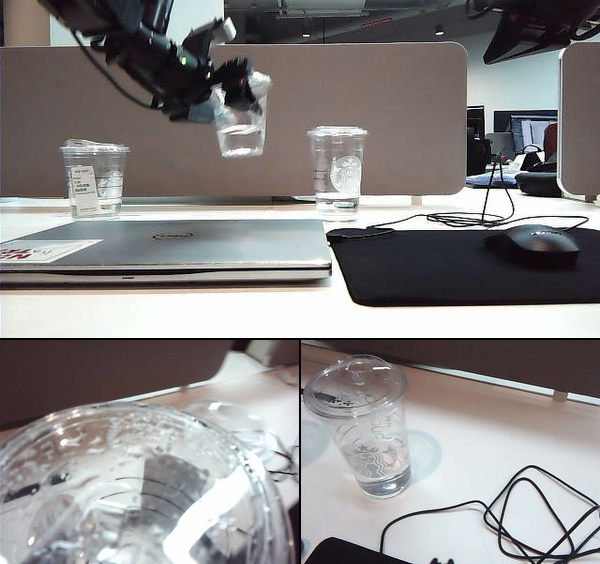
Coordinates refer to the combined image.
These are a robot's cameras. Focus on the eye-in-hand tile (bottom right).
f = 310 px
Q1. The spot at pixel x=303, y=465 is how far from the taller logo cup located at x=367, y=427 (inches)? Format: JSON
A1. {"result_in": 7.4}

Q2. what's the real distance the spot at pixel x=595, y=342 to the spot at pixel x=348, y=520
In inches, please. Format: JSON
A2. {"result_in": 15.1}

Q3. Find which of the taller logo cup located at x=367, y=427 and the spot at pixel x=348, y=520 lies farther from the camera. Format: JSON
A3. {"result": "spot at pixel x=348, y=520"}

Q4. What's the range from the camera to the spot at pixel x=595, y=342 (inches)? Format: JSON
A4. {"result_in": 15.7}

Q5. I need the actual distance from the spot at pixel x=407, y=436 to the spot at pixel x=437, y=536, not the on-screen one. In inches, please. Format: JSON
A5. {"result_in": 4.7}

